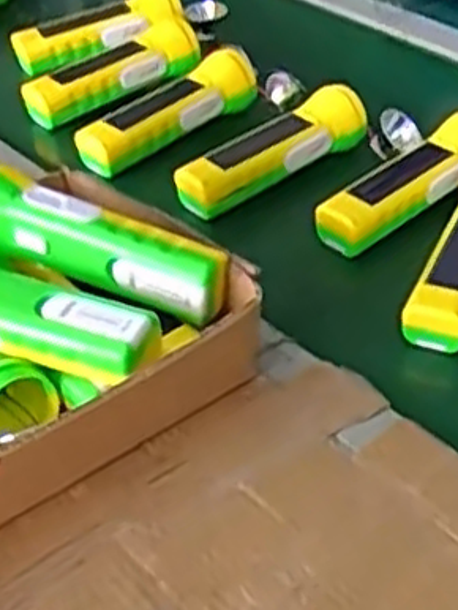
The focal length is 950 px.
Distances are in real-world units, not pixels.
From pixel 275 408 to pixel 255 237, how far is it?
217 mm

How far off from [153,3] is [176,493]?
23.17 inches

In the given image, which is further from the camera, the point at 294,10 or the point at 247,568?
the point at 294,10

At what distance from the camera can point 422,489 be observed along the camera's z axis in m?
0.499

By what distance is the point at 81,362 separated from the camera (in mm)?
523

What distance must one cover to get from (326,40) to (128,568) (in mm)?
706

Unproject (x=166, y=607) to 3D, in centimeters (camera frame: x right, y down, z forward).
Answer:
(-3.1, 14.8, 45.8)

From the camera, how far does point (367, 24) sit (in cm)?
101.6

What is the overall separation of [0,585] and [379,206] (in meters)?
0.365

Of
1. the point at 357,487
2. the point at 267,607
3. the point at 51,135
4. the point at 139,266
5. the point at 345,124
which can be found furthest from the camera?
the point at 51,135

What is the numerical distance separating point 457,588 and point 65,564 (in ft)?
0.652

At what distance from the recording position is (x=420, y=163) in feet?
2.373

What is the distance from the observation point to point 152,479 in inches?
20.71

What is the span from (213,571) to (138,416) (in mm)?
97

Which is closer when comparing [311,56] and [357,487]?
[357,487]

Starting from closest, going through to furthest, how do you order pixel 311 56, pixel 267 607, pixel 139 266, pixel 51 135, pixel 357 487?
pixel 267 607, pixel 357 487, pixel 139 266, pixel 51 135, pixel 311 56

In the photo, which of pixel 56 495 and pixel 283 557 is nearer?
pixel 283 557

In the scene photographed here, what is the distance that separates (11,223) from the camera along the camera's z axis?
1.914 feet

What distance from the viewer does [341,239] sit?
689 millimetres

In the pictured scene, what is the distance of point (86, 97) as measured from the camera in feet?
2.893

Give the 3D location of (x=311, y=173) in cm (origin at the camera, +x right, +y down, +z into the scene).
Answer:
(6.7, -10.5, 77.3)

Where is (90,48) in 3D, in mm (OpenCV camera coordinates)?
(-130, -242, 956)

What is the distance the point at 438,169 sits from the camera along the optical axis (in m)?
0.702
